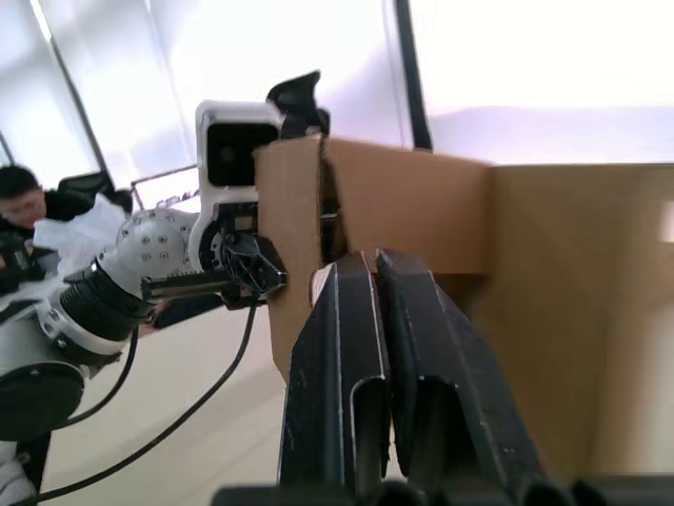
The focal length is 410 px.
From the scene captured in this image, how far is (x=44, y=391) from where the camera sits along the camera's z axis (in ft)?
0.943

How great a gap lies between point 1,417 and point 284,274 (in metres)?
0.267

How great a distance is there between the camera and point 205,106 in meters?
0.216

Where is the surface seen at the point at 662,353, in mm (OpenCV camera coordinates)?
(105, 34, 131)

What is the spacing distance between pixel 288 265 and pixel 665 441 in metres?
0.141

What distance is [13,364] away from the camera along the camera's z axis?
0.277m

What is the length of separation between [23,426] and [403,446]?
0.336m

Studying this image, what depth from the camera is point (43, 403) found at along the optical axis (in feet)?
0.953

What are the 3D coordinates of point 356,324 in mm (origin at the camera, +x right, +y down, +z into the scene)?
(3, 12, 66)

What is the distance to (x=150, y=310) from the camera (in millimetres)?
313

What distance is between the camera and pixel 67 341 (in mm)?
296

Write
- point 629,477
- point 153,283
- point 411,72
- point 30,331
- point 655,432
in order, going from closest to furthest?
point 629,477 → point 655,432 → point 153,283 → point 30,331 → point 411,72

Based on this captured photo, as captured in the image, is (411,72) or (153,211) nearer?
(153,211)

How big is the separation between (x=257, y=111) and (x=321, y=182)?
135 mm

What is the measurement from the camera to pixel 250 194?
24.0 cm

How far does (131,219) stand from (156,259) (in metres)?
0.035

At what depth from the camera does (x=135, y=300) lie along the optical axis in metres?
0.301

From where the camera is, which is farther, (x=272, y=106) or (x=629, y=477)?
(x=272, y=106)

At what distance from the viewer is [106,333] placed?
30.4 centimetres

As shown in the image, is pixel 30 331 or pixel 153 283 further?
pixel 30 331

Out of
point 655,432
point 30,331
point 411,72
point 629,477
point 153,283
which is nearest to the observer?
point 629,477

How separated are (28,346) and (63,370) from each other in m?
0.029

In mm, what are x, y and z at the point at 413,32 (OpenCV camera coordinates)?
(162, -458, 869)
